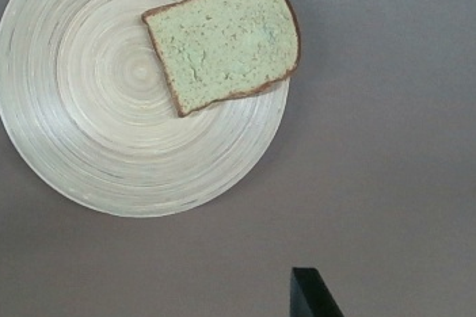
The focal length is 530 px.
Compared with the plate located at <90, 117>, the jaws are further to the right in the image.
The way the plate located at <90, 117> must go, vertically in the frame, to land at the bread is up.
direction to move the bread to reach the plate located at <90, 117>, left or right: left
